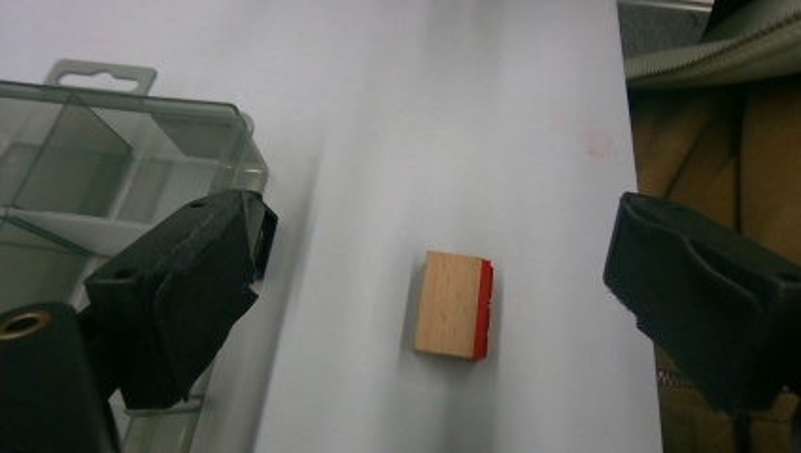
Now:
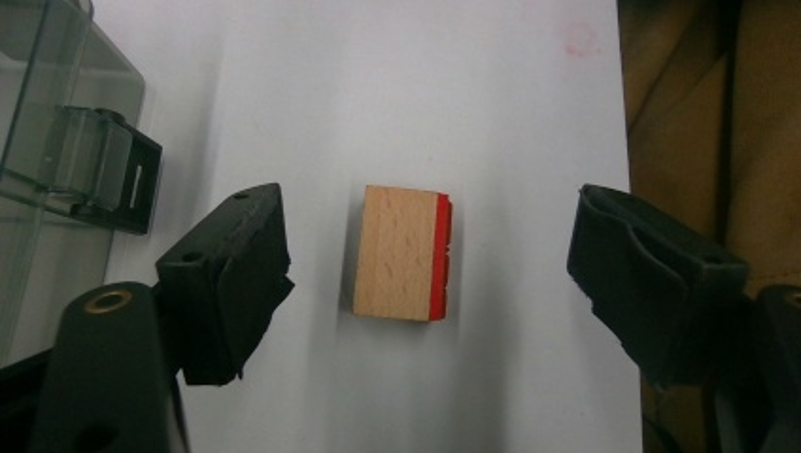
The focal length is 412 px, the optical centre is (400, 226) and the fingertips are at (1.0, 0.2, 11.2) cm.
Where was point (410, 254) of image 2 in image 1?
[460, 304]
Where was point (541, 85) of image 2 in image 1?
[567, 179]
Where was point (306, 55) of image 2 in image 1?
[383, 154]
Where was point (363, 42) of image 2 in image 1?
[426, 146]
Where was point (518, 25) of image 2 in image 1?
[547, 134]
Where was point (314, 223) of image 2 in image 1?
[384, 282]
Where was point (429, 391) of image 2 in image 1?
[473, 422]
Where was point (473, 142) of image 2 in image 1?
[511, 221]
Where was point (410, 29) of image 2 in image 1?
[462, 137]
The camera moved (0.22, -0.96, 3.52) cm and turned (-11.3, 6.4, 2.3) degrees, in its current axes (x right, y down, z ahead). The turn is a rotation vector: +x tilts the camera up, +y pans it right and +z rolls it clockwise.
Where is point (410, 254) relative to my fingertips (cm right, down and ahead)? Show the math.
Same point in image 1: (460, 304)
Lens distortion: small
With the camera's turn undone = (460, 304) rotated by (11.3, -6.4, -2.3) degrees = (414, 220)
Disparity in y = 220 - 254 = -34 px
Pixels from centre = 220 - 226 = -6 px
Depth = (focal length · move down - pixels from centre · move ahead) / disparity = (412 · (-0.96) - (-6) · 3.52) / (-34) = (-395.52 - (-21.12)) / (-34) = -374.4 / (-34) = 11.0 cm
Right of the camera = (x - centre x) · depth / focal length = (410 - 400) · 11.0 / 412 = 0.3 cm
Down from the camera = (y - centre y) · depth / focal length = (254 - 226) · 11.0 / 412 = 0.7 cm
From the fingertips = (right, down, depth) - fingertips = (0.3, 0.7, 11.0) - (1.0, 0.2, 11.2) = (-0.7, 0.5, -0.2) cm
Between the fingers? yes
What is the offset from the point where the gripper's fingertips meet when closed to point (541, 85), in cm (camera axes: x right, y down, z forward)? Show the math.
Same point in image 1: (567, 179)
Lens distortion: small
With the camera's turn undone = (567, 179) rotated by (11.3, -6.4, -2.3) degrees = (518, 91)
Disparity in x = 518 - 541 = -23 px
Pixels from centre = 518 - 400 = 118 px
Depth = (focal length · move right - pixels from centre · move ahead) / disparity = (412 · 0.22 - 118 · 3.52) / (-23) = (90.64 - 415.36) / (-23) = -324.72 / (-23) = 14.1 cm
Right of the camera = (x - centre x) · depth / focal length = (541 - 400) · 14.1 / 412 = 4.8 cm
Down from the camera = (y - centre y) · depth / focal length = (85 - 226) · 14.1 / 412 = -4.8 cm
From the fingertips = (right, down, depth) - fingertips = (4.8, -4.8, 14.1) - (1.0, 0.2, 11.2) = (3.8, -5.0, 2.9) cm
Between the fingers? no
